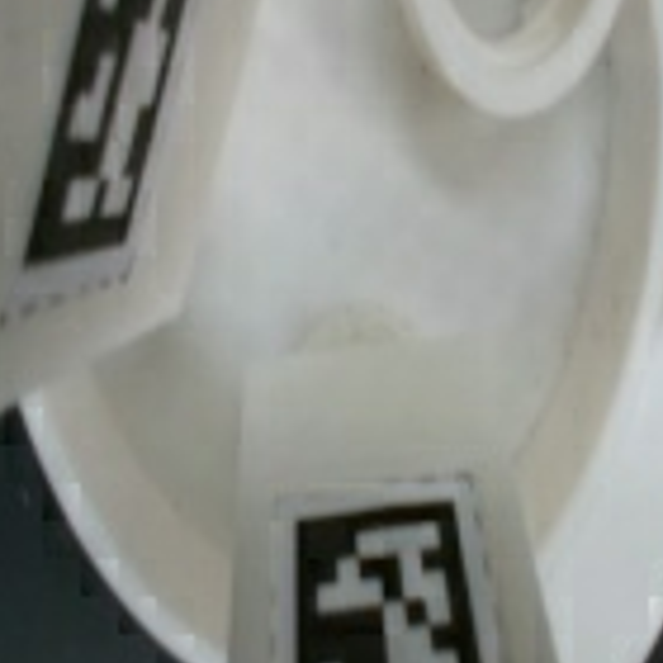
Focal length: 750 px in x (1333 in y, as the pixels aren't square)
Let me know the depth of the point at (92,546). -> approx. 12.4 cm
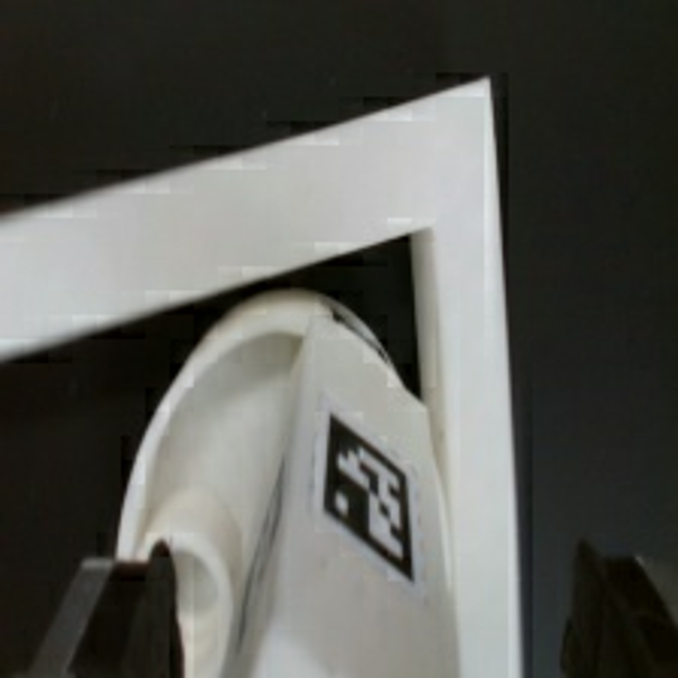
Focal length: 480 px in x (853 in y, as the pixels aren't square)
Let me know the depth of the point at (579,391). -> approx. 18.0 cm
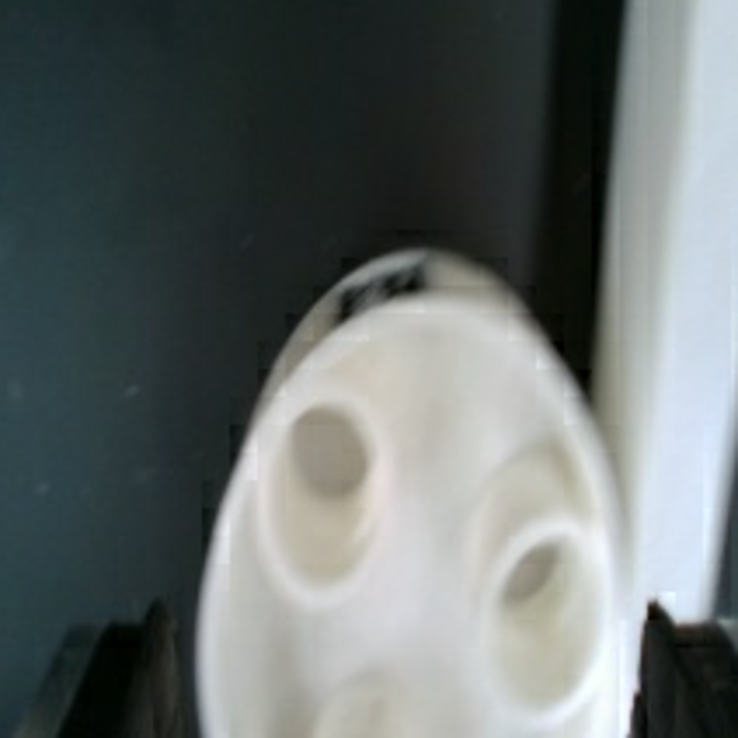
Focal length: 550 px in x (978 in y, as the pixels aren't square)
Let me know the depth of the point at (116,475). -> approx. 15.8 cm
